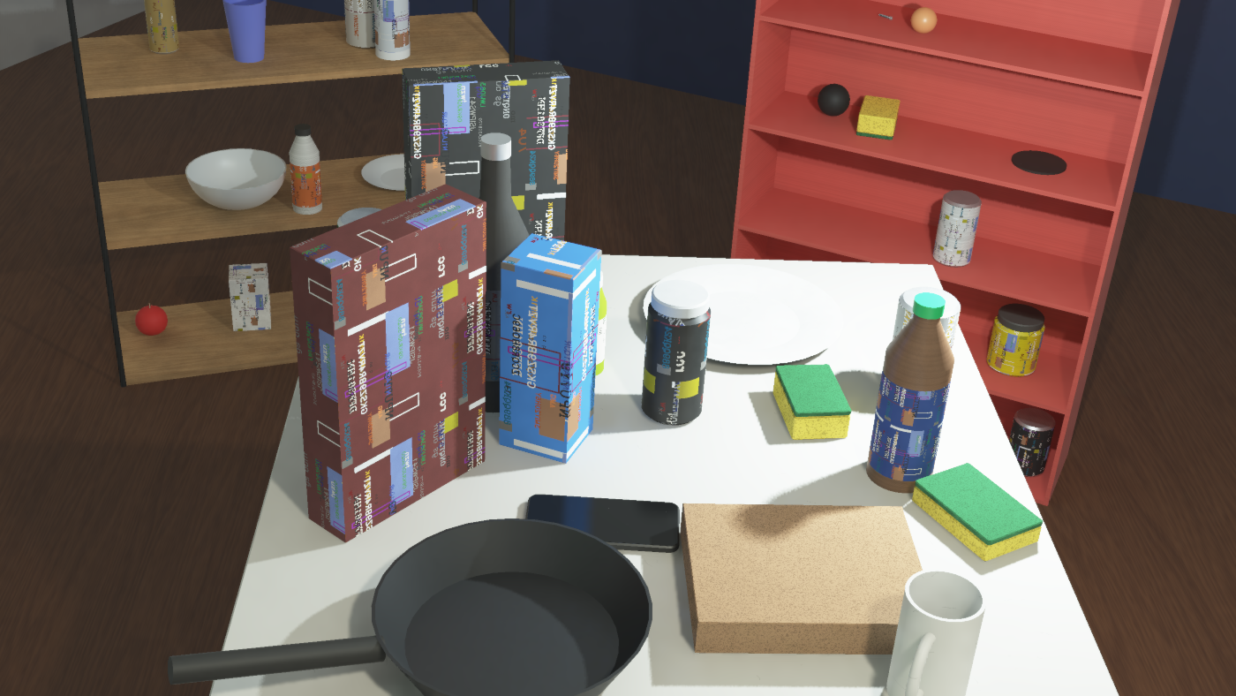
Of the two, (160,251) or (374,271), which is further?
(160,251)

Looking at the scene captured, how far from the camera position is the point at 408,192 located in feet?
5.766

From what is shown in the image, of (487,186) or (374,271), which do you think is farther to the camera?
(487,186)

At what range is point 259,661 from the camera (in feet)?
3.966

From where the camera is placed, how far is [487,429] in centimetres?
160.5

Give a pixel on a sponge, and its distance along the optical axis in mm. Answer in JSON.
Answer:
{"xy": [811, 402], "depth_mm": 1615}

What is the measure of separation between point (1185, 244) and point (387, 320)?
9.341ft

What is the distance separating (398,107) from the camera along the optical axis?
4195 mm

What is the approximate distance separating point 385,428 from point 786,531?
38.6 cm

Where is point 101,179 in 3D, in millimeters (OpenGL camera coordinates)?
(-1260, 411, -3717)

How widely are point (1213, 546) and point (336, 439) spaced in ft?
6.137

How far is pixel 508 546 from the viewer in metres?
1.403

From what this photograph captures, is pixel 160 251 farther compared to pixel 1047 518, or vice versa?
pixel 160 251

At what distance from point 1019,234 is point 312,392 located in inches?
67.62

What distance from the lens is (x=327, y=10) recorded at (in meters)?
4.812

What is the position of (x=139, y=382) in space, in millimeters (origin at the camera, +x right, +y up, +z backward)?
(-929, -66, -2957)

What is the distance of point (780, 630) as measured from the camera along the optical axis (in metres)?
1.318

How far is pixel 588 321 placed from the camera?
59.74 inches
